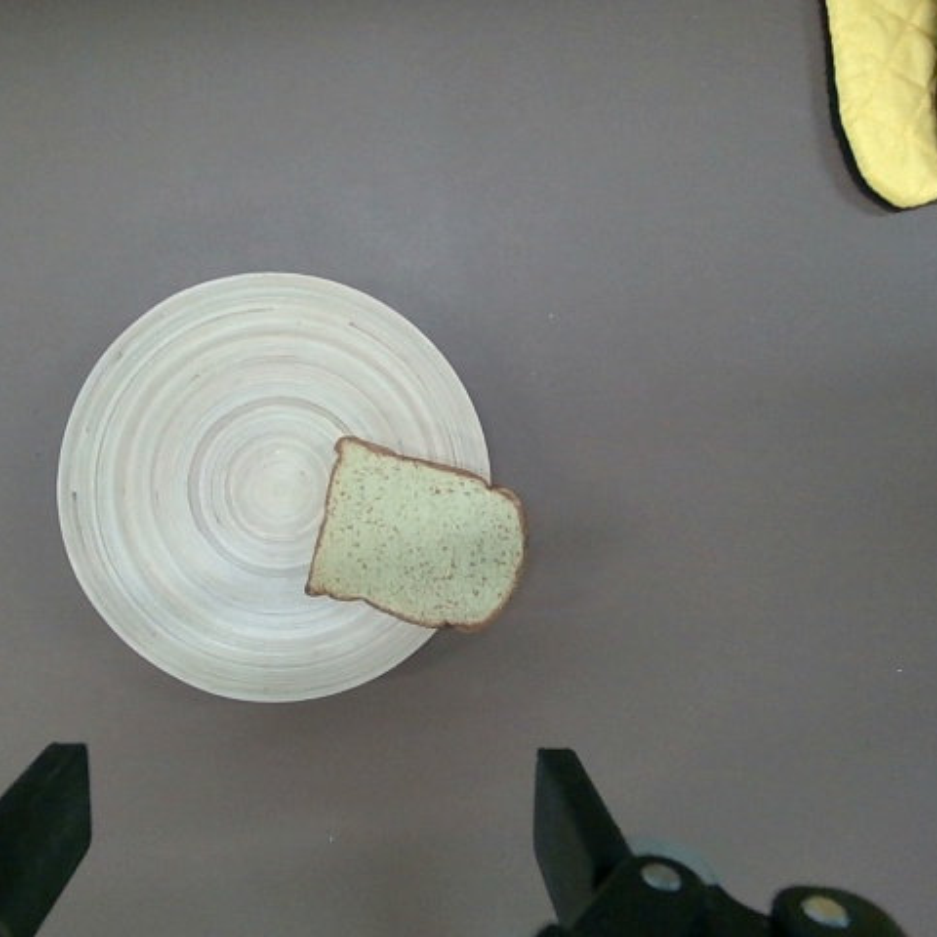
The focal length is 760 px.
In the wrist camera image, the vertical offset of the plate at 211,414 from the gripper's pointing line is 7.3 centimeters up.
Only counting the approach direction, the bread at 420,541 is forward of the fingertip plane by 34.7 centimeters.
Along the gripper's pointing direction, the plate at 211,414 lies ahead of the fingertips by 38.2 centimeters.
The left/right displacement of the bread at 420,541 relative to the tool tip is 4.8 centimeters to the right.
